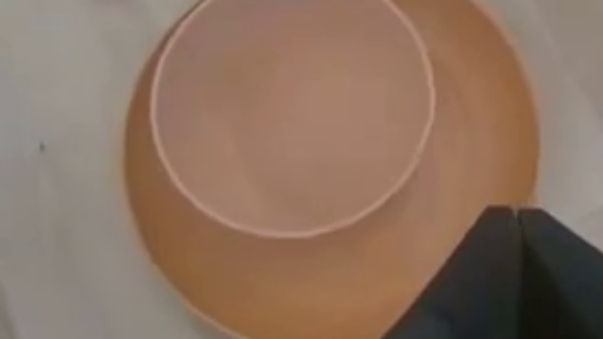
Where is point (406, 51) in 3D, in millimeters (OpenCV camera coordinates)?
(62, -70, 416)

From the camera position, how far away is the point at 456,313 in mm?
71

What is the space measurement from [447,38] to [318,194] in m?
0.13

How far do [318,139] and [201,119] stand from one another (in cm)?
7.0

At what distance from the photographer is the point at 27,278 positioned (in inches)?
18.38

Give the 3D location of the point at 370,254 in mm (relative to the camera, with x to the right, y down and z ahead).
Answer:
(43, 51, 432)

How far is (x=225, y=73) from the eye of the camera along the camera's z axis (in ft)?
1.45

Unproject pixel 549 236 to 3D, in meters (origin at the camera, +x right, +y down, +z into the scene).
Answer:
(0.033, 0.009, 0.090)

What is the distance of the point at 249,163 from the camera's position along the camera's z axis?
17.70 inches

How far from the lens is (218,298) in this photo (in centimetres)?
43.3

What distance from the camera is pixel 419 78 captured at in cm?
41.4

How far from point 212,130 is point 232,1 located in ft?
0.25

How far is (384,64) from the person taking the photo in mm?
441

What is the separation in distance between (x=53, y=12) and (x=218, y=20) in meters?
0.13

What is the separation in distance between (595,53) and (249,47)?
22.2cm

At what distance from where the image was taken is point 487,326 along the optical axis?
6.9 cm

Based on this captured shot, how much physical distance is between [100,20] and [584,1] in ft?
1.05

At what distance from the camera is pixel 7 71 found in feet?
1.63
